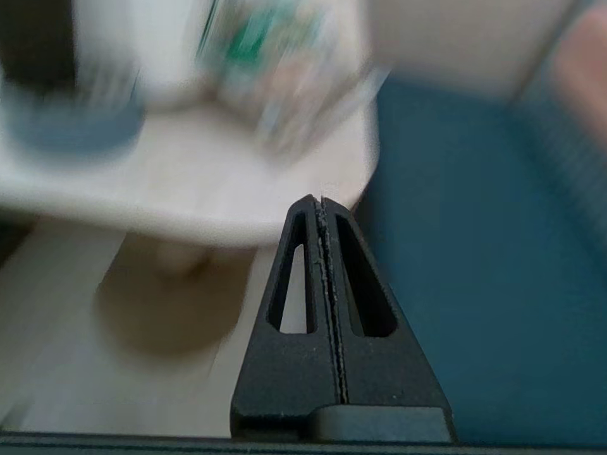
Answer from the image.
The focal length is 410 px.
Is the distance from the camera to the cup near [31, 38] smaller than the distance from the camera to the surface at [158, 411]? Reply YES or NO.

YES.

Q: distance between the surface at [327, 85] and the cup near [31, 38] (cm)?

26.5

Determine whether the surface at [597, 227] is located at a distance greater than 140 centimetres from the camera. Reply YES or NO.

NO.

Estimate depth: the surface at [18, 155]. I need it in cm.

33.4

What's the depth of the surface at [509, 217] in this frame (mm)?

932

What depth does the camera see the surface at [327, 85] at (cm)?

42.9

